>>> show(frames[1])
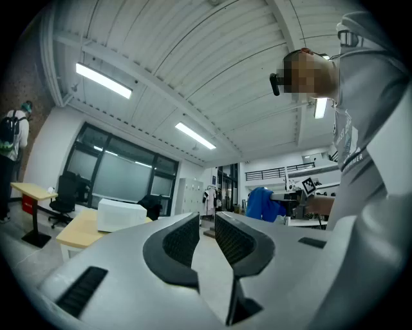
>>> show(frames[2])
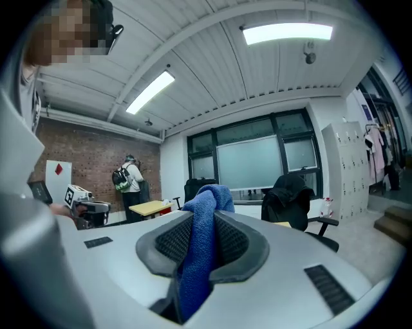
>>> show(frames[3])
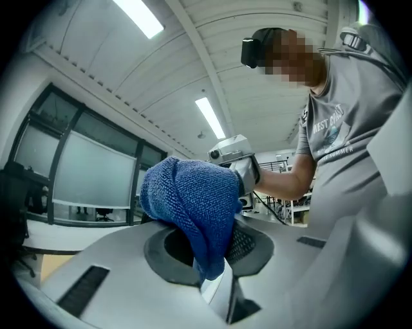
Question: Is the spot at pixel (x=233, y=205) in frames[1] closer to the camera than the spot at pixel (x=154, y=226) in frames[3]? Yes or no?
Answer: no

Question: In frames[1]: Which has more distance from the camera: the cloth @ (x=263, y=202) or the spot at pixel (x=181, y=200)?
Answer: spot at pixel (x=181, y=200)

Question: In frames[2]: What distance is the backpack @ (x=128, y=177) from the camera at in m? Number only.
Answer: 1.83

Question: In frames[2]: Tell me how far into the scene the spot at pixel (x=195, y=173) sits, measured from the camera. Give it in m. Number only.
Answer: 3.19

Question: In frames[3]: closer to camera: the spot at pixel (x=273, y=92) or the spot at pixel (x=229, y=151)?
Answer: spot at pixel (x=229, y=151)

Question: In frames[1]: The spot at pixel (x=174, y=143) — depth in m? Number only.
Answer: 3.44

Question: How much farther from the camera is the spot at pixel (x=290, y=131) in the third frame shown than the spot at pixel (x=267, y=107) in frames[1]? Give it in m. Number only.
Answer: 0.80

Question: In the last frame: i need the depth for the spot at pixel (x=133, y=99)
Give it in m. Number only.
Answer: 1.51

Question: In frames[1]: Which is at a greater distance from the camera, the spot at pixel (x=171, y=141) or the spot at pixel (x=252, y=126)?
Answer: spot at pixel (x=171, y=141)

